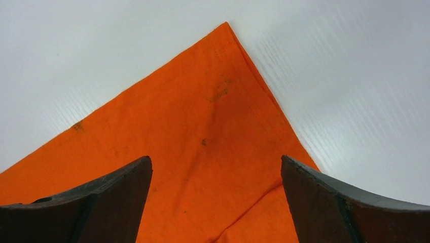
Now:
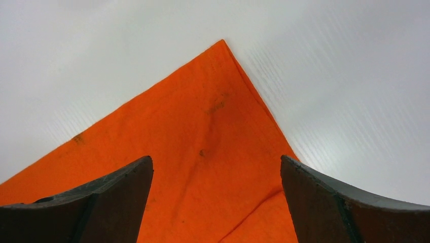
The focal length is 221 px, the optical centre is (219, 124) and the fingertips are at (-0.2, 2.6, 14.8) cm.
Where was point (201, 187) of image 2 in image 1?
[203, 178]
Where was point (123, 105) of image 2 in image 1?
[123, 91]
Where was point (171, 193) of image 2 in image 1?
[173, 183]
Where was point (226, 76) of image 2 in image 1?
[230, 61]
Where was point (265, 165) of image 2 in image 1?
[270, 156]
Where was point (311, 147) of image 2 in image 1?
[318, 136]
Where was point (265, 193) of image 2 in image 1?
[270, 184]
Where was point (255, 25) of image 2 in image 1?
[261, 6]
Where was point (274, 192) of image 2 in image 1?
[278, 183]
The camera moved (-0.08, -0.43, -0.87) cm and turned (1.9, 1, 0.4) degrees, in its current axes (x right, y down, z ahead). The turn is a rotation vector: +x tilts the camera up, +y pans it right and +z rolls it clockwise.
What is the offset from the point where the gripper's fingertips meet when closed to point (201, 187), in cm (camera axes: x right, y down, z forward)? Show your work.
Match in image 1: (203, 178)
Lens distortion: small
Without the rotation = (203, 178) rotated by (-1.9, -1, -0.4) degrees = (199, 186)
Disparity in x = 199 - 201 = -2 px, too small to triangulate
Depth ≈ 22.7 cm
Right of the camera = (x - centre x) * depth / focal length = (201 - 219) * 22.7 / 221 = -1.8 cm
Down from the camera = (y - centre y) * depth / focal length = (187 - 124) * 22.7 / 221 = 6.5 cm
From the fingertips = (right, down, depth) - fingertips = (-1.8, 6.5, 22.7) - (-0.2, 2.6, 14.8) = (-1.6, 3.9, 7.9) cm
If I closed now, would that point be between the fingertips? no
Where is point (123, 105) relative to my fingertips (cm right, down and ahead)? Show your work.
Match in image 1: (123, 91)
Lens distortion: small
Without the rotation = (123, 91) rotated by (-1.9, -1, -0.4) degrees = (119, 99)
Disparity in y = 99 - 105 = -6 px, too small to triangulate
Depth ≈ 22.3 cm
Right of the camera = (x - centre x) * depth / focal length = (123 - 219) * 22.3 / 221 = -9.7 cm
Down from the camera = (y - centre y) * depth / focal length = (105 - 124) * 22.3 / 221 = -1.9 cm
From the fingertips = (right, down, depth) - fingertips = (-9.7, -1.9, 22.3) - (-0.2, 2.6, 14.8) = (-9.5, -4.5, 7.5) cm
If I closed now, would that point be between the fingertips? no
